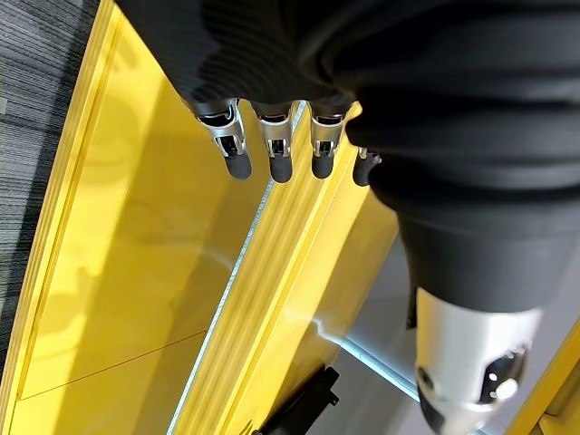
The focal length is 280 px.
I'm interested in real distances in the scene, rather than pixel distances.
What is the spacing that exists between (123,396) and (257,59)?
0.657m

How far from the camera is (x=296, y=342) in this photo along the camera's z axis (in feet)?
0.875

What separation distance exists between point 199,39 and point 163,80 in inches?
14.99

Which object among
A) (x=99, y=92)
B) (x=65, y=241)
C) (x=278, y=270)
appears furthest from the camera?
(x=65, y=241)

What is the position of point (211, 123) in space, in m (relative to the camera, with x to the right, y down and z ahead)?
(-0.035, -0.046, 0.117)

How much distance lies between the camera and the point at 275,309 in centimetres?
20.5

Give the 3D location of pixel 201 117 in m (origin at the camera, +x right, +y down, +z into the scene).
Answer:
(-0.037, -0.046, 0.112)

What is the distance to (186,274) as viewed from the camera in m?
0.548

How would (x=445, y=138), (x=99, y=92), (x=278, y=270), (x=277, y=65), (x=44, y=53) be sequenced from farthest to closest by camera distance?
1. (x=44, y=53)
2. (x=99, y=92)
3. (x=278, y=270)
4. (x=277, y=65)
5. (x=445, y=138)

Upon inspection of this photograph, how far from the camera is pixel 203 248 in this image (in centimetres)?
56.1

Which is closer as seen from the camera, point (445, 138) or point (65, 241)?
point (445, 138)

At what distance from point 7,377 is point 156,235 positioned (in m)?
0.264

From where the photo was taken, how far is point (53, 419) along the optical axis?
1.417 ft

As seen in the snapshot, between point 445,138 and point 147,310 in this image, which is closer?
point 445,138

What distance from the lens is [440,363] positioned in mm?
66

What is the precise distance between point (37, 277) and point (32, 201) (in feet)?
0.555

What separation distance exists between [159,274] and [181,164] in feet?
0.635

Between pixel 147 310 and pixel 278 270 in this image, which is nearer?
pixel 278 270

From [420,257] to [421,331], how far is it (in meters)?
0.021

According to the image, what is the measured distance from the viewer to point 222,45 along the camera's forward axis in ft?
0.233

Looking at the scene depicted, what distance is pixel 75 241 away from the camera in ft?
1.208

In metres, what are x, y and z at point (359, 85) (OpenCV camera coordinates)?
(0.013, -0.029, 0.056)

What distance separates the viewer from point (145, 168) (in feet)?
1.334
